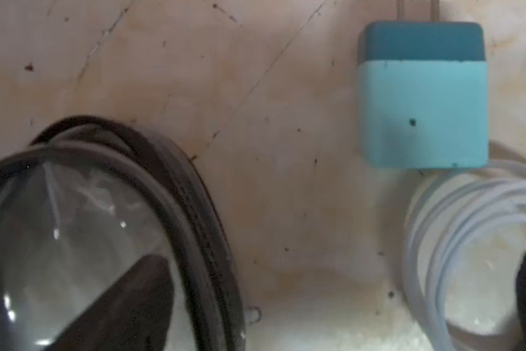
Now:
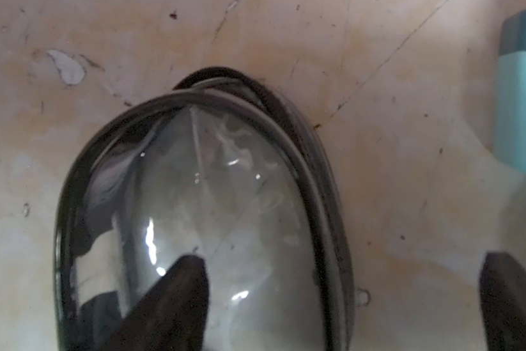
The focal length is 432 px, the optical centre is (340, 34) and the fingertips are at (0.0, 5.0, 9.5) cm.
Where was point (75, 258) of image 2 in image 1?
out of view
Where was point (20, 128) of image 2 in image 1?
out of view
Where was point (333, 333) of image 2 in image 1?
out of view
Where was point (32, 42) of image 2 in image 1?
out of view
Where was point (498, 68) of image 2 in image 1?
[357, 77]
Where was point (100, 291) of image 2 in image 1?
out of view
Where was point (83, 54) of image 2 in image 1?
out of view
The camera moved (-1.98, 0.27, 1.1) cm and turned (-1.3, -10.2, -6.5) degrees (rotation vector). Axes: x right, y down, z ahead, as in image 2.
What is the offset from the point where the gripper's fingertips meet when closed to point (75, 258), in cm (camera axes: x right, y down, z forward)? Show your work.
In image 1: out of view, so can't triangulate
Estimated depth ≈ 11.6 cm
Right of the camera ≈ -7.2 cm
Down from the camera ≈ 5.6 cm
From the fingertips = (right, down, depth) - fingertips = (-7.2, 5.6, 11.6) - (0.0, 5.0, 9.5) = (-7.2, 0.6, 2.1) cm
If I closed now, would that point be between the fingertips? no
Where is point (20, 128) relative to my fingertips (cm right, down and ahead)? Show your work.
In image 1: out of view, so can't triangulate
Estimated depth ≈ 15.3 cm
Right of the camera ≈ -11.4 cm
Down from the camera ≈ 3.1 cm
From the fingertips = (right, down, depth) - fingertips = (-11.4, 3.1, 15.3) - (0.0, 5.0, 9.5) = (-11.4, -1.9, 5.8) cm
If I closed now, would that point be between the fingertips? no
